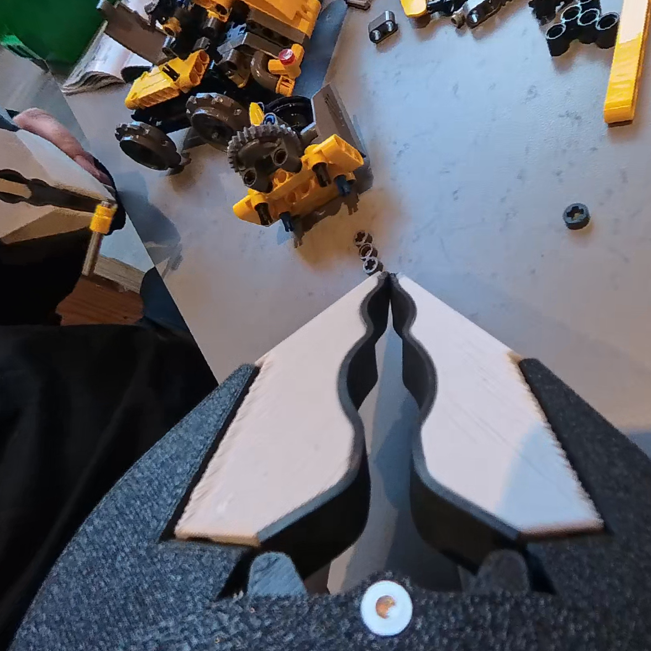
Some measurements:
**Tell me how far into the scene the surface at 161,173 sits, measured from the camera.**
34.5 cm.

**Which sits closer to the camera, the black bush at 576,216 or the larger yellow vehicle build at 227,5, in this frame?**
The black bush.

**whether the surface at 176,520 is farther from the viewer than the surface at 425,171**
Nope.

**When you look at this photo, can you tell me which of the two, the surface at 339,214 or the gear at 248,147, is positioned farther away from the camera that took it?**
The surface at 339,214.

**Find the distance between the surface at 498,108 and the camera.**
16.7 cm.

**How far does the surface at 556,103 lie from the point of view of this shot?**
15.1 cm.

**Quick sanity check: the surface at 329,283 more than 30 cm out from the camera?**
Nope.

